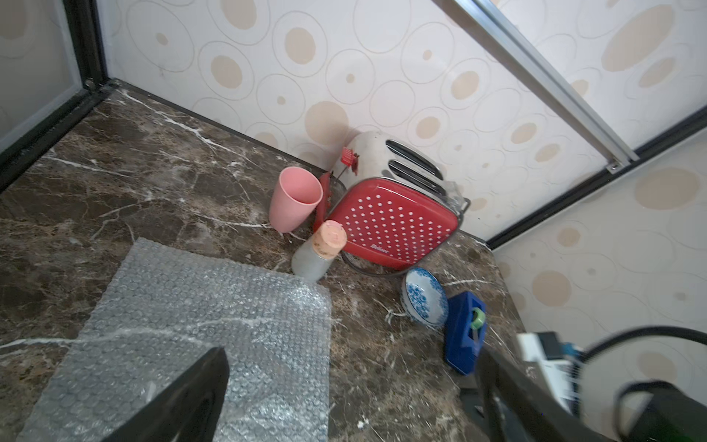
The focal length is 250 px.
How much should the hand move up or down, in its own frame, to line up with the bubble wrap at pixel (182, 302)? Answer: Down 15.4 cm
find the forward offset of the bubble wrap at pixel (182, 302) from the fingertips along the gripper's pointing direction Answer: 18.8 cm
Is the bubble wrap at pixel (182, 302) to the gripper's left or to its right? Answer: Left
